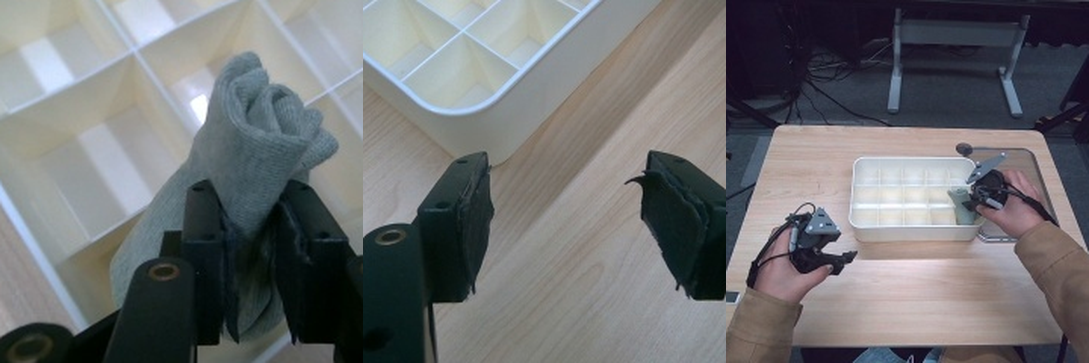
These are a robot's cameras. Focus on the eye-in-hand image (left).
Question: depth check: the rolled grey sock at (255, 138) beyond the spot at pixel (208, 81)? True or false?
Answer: False.

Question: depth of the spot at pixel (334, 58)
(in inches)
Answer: 9 in from the camera.

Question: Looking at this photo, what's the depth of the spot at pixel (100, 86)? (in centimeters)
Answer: The camera is 17 cm from the spot at pixel (100, 86).

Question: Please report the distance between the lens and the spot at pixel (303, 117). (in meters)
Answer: Approximately 0.09 m.

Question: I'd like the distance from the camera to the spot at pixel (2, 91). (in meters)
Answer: 0.20 m from the camera.

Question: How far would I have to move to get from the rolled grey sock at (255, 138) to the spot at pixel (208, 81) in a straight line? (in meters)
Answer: I get 0.14 m.

